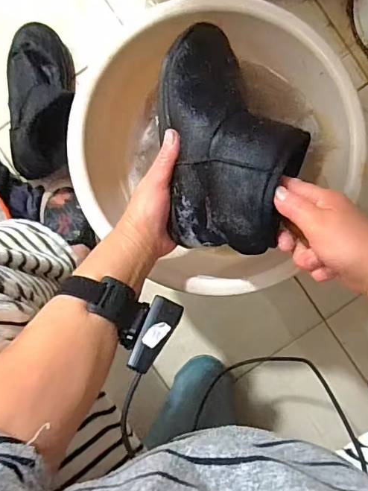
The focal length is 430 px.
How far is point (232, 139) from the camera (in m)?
0.399
